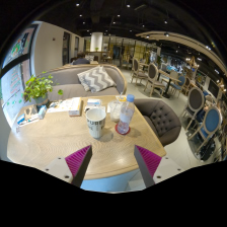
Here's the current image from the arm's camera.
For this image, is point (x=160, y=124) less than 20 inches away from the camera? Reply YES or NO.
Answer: NO
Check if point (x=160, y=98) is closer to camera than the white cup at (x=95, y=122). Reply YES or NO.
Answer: NO
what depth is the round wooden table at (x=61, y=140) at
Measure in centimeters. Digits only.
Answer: 39.2
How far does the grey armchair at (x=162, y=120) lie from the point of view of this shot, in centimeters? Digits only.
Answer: 85.5
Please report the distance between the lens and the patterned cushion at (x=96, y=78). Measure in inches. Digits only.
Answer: 50.2
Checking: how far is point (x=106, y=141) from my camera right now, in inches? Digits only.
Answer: 17.0
